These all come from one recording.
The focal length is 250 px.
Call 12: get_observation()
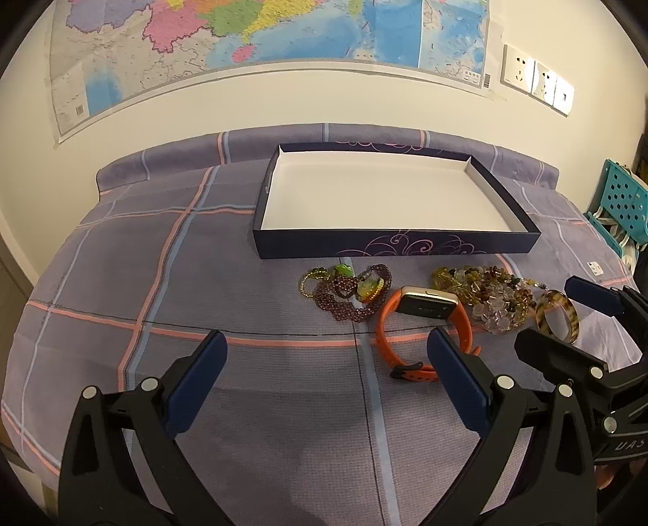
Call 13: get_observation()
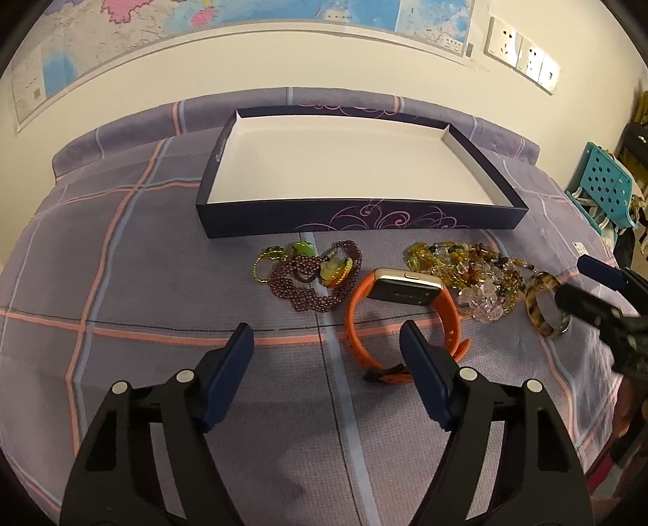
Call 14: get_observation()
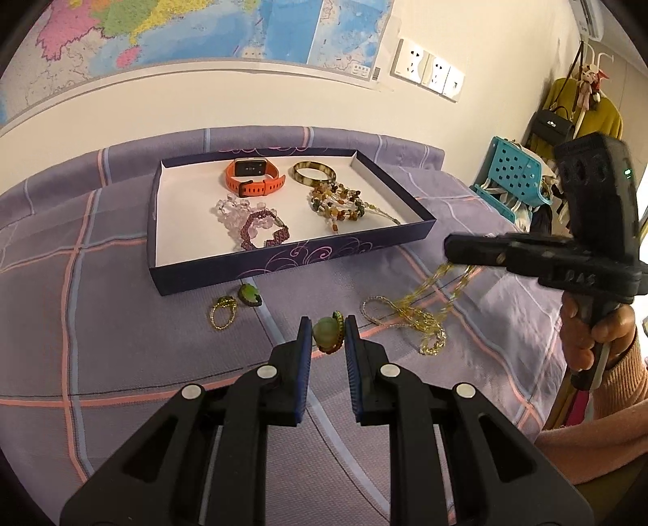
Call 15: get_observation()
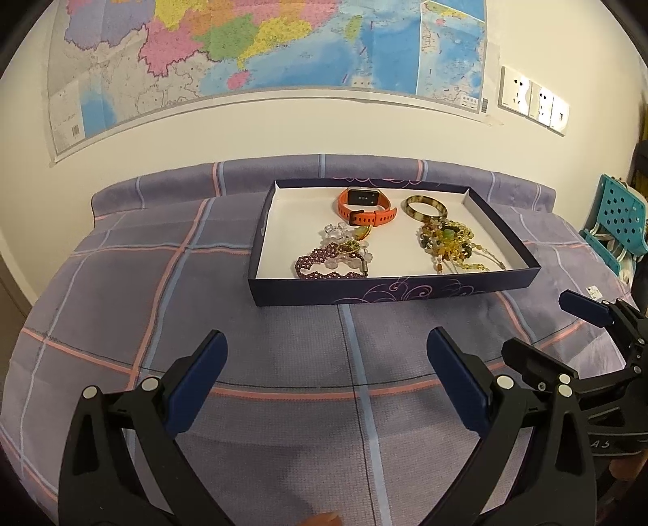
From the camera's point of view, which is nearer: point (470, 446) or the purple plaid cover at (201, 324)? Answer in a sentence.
Looking at point (470, 446) and the purple plaid cover at (201, 324), the camera sits closer to point (470, 446).
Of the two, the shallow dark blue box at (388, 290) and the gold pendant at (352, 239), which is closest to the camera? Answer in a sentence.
Out of the shallow dark blue box at (388, 290) and the gold pendant at (352, 239), closest to the camera is the shallow dark blue box.
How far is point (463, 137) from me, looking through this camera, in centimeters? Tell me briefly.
The depth of point (463, 137) is 36.2 centimeters.
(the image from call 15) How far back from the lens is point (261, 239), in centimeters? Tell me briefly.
In camera coordinates, point (261, 239) has a depth of 23.0 centimeters.
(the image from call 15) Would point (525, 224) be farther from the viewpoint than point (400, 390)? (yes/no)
Yes
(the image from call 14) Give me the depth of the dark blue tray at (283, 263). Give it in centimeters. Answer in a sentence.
Measured from the camera, the dark blue tray at (283, 263) is 20.3 centimeters away.
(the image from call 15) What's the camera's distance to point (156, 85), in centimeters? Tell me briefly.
Point (156, 85) appears at a camera distance of 25.7 centimeters.
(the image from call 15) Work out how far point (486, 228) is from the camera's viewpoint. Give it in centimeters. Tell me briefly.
The distance between the lens and point (486, 228) is 29.5 centimeters.
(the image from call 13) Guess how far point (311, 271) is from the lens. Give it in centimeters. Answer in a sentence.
From where the picture was taken, point (311, 271) is about 14.9 centimeters away.
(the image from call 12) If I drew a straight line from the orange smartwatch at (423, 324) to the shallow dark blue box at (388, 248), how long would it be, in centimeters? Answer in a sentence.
The shallow dark blue box at (388, 248) lies at a distance from the orange smartwatch at (423, 324) of about 7.0 centimeters.
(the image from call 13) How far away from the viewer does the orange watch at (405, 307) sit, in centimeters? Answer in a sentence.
The orange watch at (405, 307) has a depth from the camera of 14.6 centimeters.
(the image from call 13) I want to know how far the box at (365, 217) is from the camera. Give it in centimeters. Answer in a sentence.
The photo places the box at (365, 217) at a depth of 17.1 centimeters.
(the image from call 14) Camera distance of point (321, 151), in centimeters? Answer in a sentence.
Relative to the camera, point (321, 151) sits at a depth of 34.7 centimeters.
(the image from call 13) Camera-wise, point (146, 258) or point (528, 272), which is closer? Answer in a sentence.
Weighing point (146, 258) against point (528, 272) for camera distance, the nearer is point (146, 258).
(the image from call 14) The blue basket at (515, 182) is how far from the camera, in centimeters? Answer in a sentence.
The blue basket at (515, 182) has a depth from the camera of 67.8 centimeters.
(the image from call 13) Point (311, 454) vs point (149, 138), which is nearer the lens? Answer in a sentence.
Between point (149, 138) and point (311, 454), the nearer to the camera turns out to be point (311, 454).
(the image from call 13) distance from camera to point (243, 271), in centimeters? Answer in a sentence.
Relative to the camera, point (243, 271) sits at a depth of 15.2 centimeters.
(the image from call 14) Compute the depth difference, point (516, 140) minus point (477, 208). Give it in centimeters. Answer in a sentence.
The additional distance from the camera to point (516, 140), beyond point (477, 208), is 35.8 centimeters.
